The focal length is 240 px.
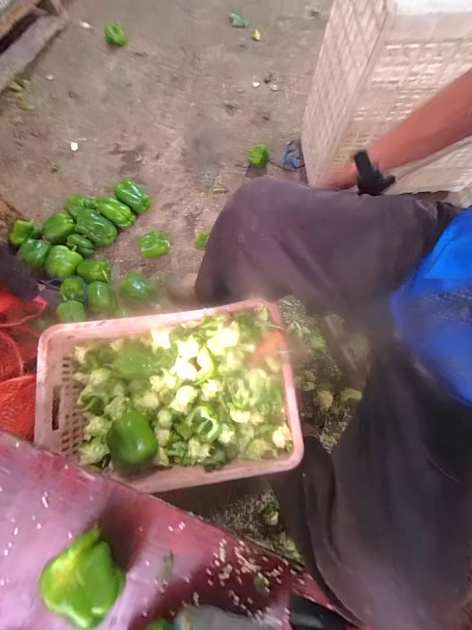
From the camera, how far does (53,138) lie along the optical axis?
1.041 meters

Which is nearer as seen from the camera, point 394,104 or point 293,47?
point 394,104

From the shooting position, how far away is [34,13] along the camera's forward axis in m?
1.143

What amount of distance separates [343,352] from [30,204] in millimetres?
1284

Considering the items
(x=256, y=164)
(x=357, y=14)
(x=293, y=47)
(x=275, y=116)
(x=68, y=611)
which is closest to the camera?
(x=68, y=611)

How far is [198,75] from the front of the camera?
1142mm

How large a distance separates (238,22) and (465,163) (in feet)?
4.513

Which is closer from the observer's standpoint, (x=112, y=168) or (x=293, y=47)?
(x=112, y=168)

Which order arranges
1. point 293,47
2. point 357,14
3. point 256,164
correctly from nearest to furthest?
point 357,14 → point 256,164 → point 293,47

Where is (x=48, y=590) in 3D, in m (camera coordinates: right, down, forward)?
(-0.236, 0.348, 0.304)

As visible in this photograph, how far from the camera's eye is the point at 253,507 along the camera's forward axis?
689mm

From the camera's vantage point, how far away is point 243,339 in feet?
1.677

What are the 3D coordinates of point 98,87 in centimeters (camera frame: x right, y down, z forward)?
(-63.3, -105.0, 111.1)

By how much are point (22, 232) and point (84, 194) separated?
262 millimetres

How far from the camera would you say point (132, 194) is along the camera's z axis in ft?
2.837

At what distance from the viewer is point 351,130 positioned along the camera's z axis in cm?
67.7

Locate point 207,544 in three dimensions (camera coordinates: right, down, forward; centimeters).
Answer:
(-4.4, 34.9, 36.6)

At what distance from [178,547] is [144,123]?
148.0 centimetres

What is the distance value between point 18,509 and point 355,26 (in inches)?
46.71

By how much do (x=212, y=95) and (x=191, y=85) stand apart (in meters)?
0.115

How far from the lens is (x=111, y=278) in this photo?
837 mm

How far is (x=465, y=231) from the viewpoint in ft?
0.975

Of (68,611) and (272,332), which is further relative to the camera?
(272,332)
